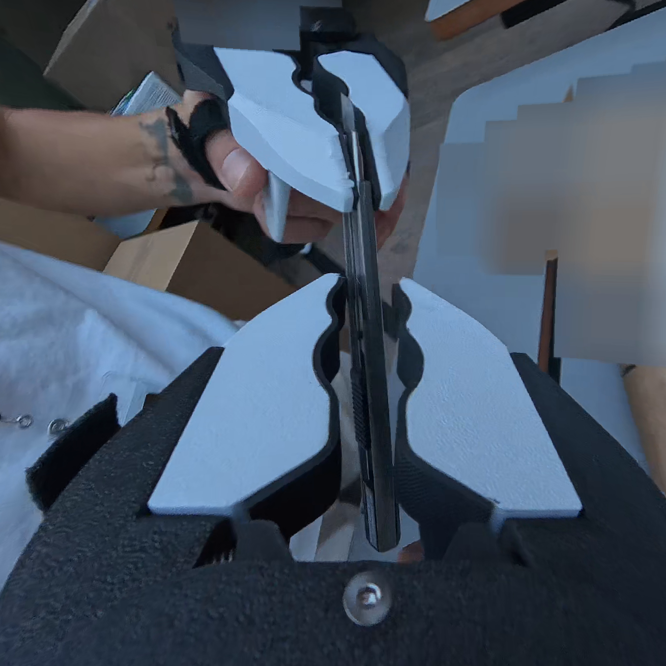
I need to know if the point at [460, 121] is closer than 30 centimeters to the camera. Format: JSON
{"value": false}
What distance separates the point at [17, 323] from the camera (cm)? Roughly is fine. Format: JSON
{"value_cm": 25}
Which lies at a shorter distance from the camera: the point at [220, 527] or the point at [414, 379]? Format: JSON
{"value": "point at [220, 527]"}
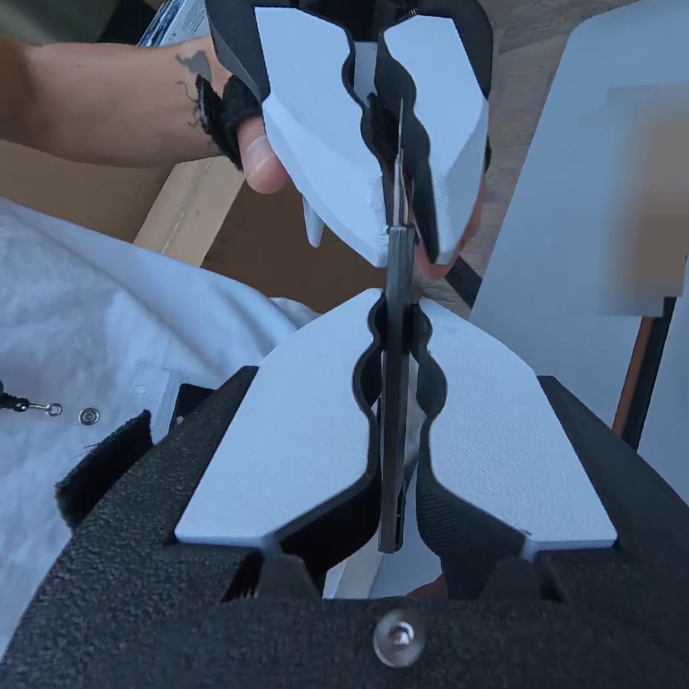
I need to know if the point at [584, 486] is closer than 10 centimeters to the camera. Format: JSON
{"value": true}
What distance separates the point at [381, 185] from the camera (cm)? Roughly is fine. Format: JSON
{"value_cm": 11}
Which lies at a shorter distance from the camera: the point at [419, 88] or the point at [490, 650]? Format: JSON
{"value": "point at [490, 650]"}
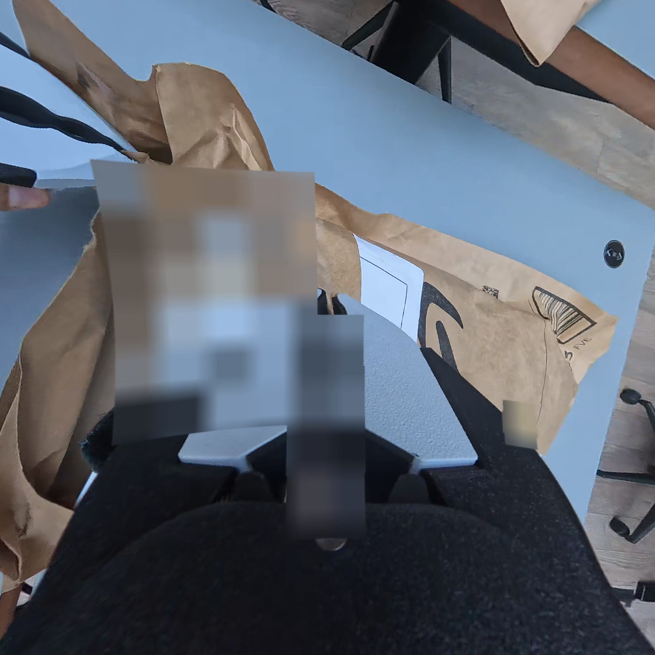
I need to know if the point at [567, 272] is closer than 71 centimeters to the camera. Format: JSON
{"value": true}
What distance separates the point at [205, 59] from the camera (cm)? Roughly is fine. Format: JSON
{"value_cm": 26}
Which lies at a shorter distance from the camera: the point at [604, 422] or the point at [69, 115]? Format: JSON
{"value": "point at [69, 115]"}
